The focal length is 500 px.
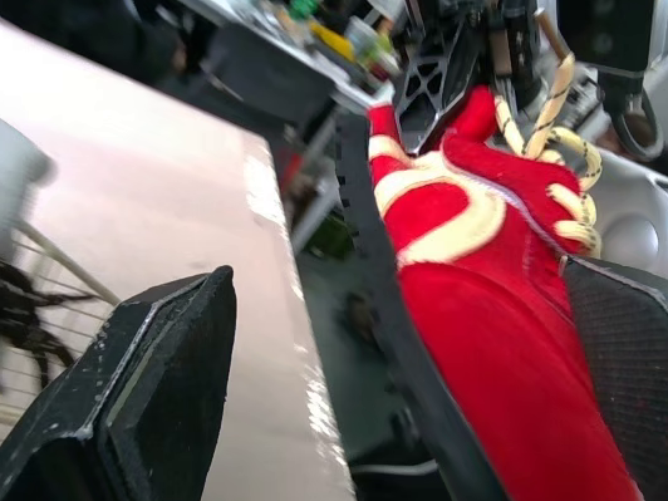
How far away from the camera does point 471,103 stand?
0.628ft

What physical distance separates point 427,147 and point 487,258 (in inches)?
2.56

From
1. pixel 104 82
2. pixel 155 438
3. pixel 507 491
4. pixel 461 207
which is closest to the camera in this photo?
pixel 155 438

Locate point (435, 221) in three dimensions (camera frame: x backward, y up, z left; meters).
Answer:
(-0.143, 0.008, -0.030)

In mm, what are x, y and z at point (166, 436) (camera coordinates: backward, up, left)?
(-66, -25, 22)

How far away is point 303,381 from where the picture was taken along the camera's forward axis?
1.376 feet

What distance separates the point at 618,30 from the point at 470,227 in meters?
0.101

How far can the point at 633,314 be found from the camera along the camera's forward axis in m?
0.075

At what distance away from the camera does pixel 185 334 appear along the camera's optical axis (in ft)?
0.238

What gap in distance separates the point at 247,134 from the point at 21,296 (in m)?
0.630

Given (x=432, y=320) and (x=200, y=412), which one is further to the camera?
(x=432, y=320)

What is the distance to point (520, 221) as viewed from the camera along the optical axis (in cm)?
13.9

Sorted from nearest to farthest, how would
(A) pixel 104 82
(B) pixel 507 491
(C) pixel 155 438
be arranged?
1. (C) pixel 155 438
2. (B) pixel 507 491
3. (A) pixel 104 82

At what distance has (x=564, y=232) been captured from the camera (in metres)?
0.134

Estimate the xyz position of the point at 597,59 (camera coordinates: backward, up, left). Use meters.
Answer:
(-0.184, 0.073, -0.100)

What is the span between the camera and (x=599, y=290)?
0.283 feet

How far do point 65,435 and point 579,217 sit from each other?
0.437ft

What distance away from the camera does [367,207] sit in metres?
0.157

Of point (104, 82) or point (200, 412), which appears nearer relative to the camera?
point (200, 412)

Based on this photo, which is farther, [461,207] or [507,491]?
[461,207]

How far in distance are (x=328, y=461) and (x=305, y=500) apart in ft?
0.131

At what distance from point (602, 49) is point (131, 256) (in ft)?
1.174

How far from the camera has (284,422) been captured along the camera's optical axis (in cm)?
37.6
